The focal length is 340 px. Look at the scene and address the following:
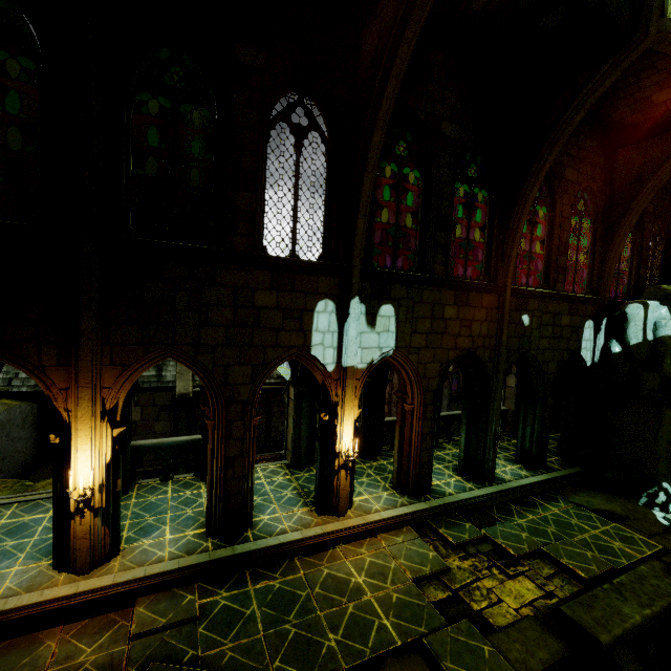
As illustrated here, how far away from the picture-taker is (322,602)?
6934mm

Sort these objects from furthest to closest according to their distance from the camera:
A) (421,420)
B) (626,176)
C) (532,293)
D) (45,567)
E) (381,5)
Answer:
(626,176) → (532,293) → (421,420) → (381,5) → (45,567)

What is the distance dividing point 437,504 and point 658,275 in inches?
653

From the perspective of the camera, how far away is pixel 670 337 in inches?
512

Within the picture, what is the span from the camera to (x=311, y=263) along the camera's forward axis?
859 cm

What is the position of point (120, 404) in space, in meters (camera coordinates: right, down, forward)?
(-4.73, 1.51, 7.37)

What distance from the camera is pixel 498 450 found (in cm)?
1523

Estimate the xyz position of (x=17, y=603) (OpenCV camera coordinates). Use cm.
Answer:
(-580, 488, 611)

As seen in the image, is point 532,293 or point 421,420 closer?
point 421,420

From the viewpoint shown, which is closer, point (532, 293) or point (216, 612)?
point (216, 612)

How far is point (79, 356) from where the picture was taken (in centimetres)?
667

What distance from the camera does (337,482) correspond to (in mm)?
9477

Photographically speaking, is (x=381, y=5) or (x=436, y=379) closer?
(x=381, y=5)

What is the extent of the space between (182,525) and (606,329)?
17.3 meters

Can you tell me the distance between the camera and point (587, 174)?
1313cm

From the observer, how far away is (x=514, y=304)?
39.4ft

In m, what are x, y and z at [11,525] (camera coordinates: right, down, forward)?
(-8.11, 4.75, 8.38)

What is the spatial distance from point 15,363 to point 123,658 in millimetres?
5617

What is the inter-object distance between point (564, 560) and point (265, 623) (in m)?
7.45

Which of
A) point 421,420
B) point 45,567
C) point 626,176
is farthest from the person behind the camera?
point 626,176

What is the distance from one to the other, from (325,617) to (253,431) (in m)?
4.15

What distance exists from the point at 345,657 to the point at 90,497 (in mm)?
5817

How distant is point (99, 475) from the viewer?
709 cm
